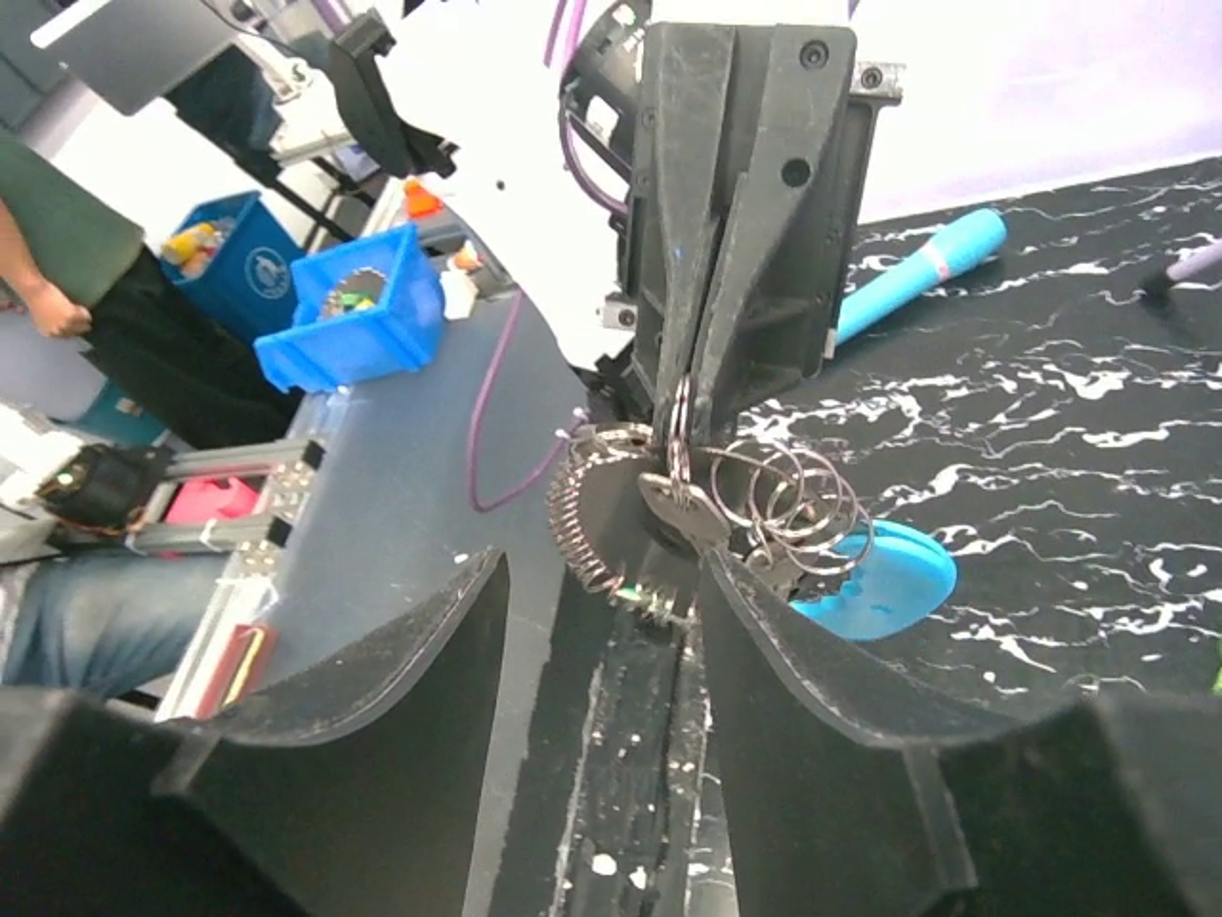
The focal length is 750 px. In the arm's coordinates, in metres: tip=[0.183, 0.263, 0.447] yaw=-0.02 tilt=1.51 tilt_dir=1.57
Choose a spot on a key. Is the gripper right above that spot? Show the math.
Key: pixel (694, 514)
Going straight down, the gripper lands at: (865, 880)
Gap right in the picture ≈ 0.013 m, ignoring height (the point only appears left of the landing spot because of the viewpoint)
Gap up in the picture ≈ 0.024 m
Picture right, in the arm's axes = (cos(yaw), sin(yaw)) = (cos(-0.02), sin(-0.02)) = (1.000, -0.020)
Picture up, in the arm's axes = (-sin(yaw), cos(yaw)) = (0.020, 1.000)
Move = gap right × picture right + gap up × picture up = 0.013 × (1.000, -0.020) + 0.024 × (0.020, 1.000) = (0.013, 0.024) m
Goal = tip + move = (0.183, 0.263) + (0.013, 0.024) = (0.196, 0.287) m
Length of the move = √(0.013² + 0.024²) = 0.027 m
Lined up (within 0.02 m)? 0.027 ≥ 0.02, so no
